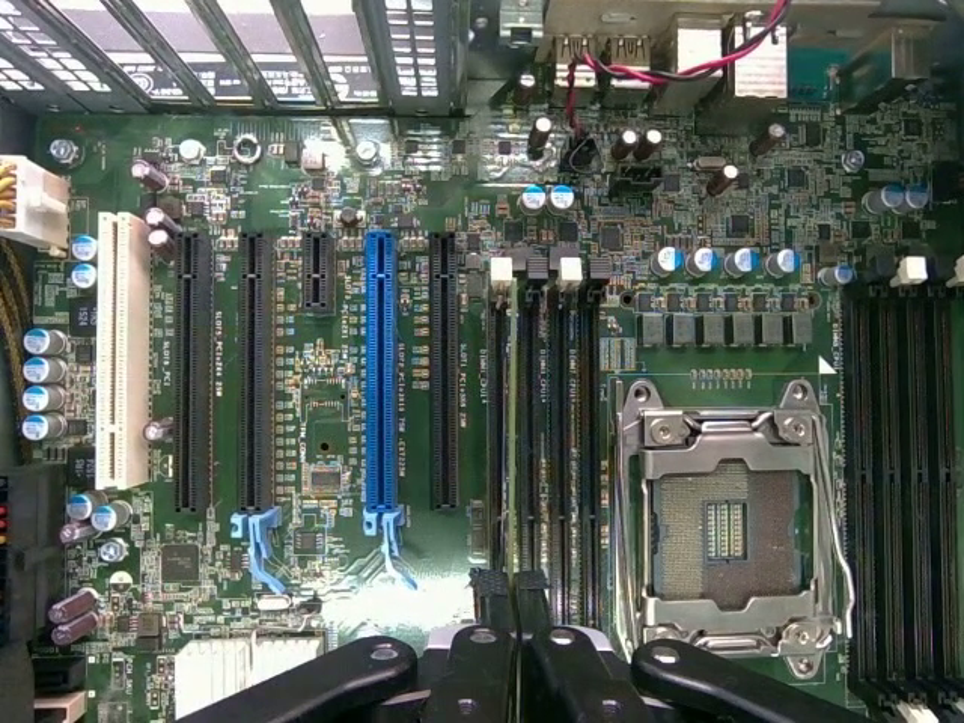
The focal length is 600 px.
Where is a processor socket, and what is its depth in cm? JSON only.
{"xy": [725, 520], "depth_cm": 20.1}
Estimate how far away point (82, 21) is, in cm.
15.1
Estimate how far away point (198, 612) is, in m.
0.194
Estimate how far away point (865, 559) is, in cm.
20.3
